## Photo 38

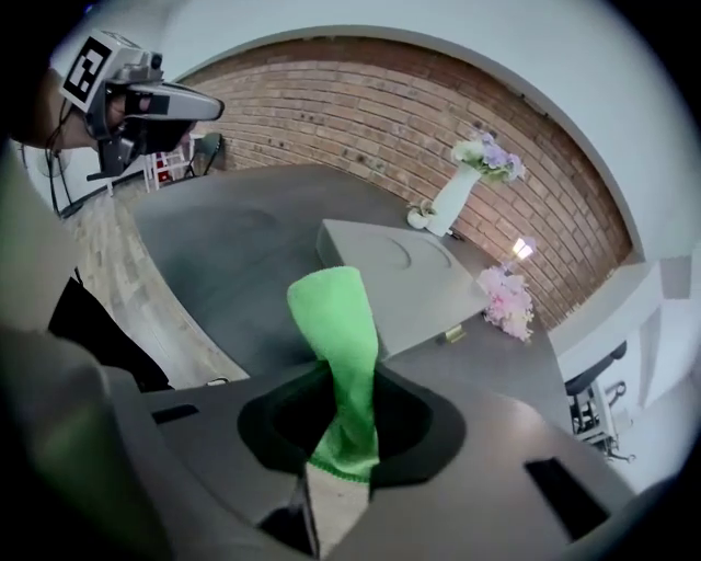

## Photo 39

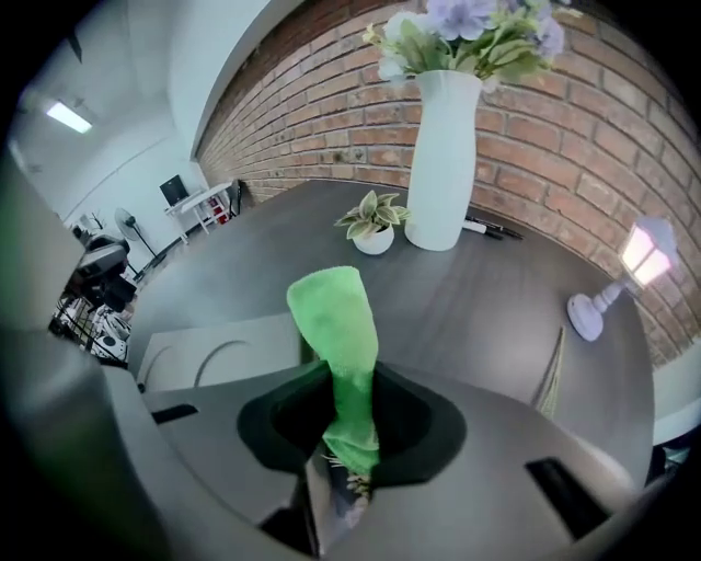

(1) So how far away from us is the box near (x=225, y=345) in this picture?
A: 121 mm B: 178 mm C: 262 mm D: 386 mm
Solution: A
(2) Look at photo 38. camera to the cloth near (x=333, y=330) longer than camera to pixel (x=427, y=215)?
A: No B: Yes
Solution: A
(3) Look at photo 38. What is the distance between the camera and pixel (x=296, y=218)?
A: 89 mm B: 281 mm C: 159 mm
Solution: B
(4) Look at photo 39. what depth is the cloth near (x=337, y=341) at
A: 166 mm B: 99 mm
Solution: B
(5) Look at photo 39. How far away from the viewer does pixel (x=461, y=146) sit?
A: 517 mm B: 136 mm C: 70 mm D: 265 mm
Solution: B
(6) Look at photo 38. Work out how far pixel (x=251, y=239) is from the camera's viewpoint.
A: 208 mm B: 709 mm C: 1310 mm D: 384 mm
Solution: A
